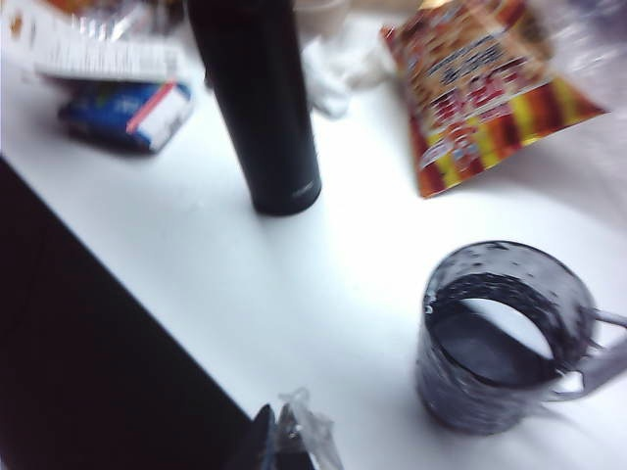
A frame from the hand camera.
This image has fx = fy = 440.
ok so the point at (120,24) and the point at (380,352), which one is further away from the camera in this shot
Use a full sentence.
Of the two, the point at (120,24) and the point at (380,352), the farther is the point at (120,24).
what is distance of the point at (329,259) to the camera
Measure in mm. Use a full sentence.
The camera is separated from the point at (329,259) by 352 millimetres.
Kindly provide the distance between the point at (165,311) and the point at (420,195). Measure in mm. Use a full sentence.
distance from the point at (165,311) to the point at (420,195) is roughly 227 millimetres
